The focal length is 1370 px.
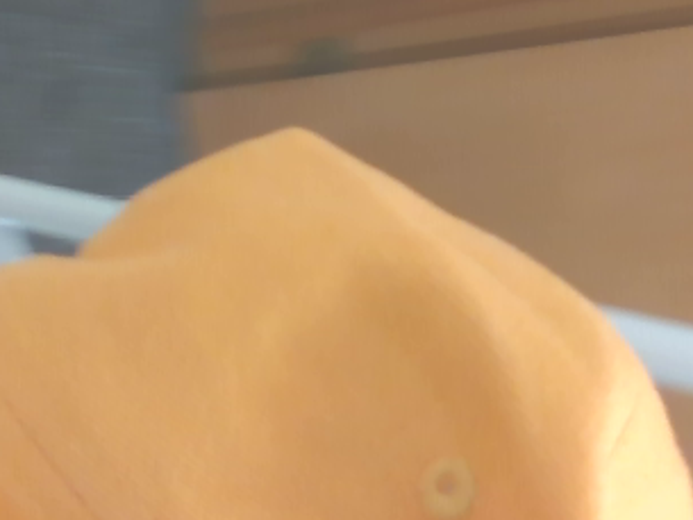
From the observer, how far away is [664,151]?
1425 mm

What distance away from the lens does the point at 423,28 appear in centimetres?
155.5

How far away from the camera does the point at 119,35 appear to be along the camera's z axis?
1.849m

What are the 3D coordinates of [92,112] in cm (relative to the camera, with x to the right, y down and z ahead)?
(-34.3, -19.9, 184.4)

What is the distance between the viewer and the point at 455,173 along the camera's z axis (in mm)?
1528

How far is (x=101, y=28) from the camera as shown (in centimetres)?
182.4

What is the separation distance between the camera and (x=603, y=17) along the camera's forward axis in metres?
1.458

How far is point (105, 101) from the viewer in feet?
6.092

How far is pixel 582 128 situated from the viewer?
1462mm

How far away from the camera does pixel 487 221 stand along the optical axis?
1.516 m
